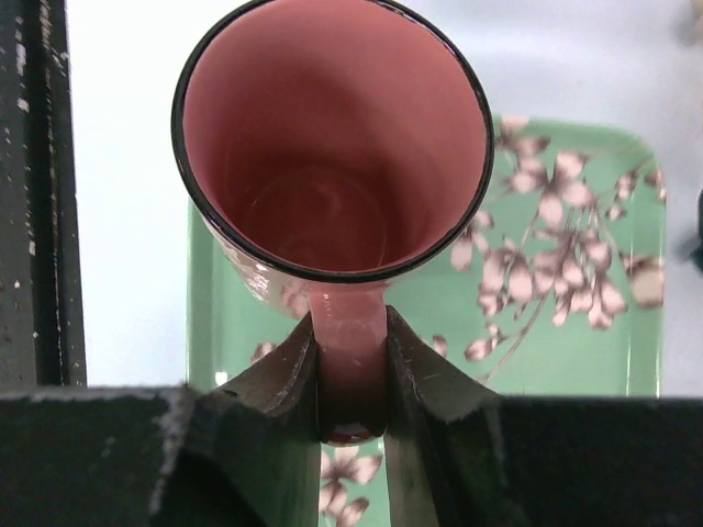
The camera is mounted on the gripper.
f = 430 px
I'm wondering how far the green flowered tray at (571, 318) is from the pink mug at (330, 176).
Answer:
Around 8.1 in.
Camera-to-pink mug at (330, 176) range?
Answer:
I'd say 7.3 in.
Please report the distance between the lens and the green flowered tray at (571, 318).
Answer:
11.6 in or so.
